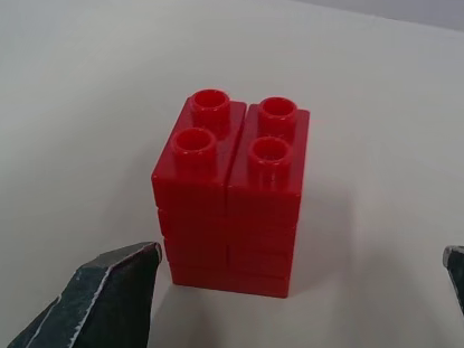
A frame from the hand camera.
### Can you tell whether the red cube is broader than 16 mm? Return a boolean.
true

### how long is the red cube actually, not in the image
about 48 mm

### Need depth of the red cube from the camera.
about 93 mm

